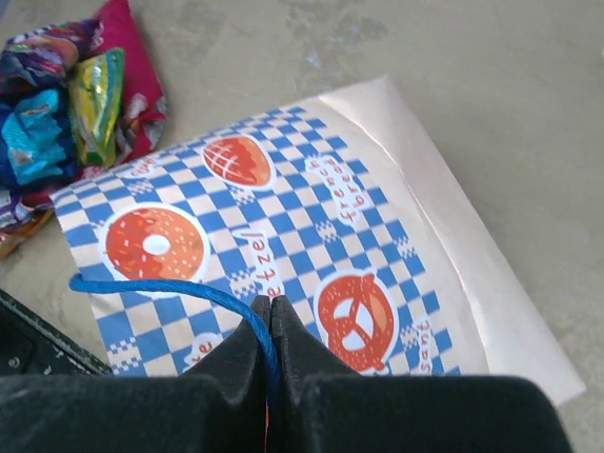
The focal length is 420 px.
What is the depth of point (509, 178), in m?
0.42
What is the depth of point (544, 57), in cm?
42.3
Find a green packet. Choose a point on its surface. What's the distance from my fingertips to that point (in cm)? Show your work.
Where the fingertips would meet: at (271, 302), depth ~ 15.0 cm
Green packet: at (95, 84), depth ~ 47.2 cm
Forward = object depth - fingertip depth = 47.2 - 15.0 = 32.2 cm
Right of the fingertips ~ -20.5 cm
Down from the fingertips ~ -21.6 cm
Total distance = sqrt(forward**2 + right**2 + down**2) = sqrt(32.2**2 + (-20.5)**2 + (-21.6)**2) = 43.9 cm
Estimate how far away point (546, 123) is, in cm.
41.6
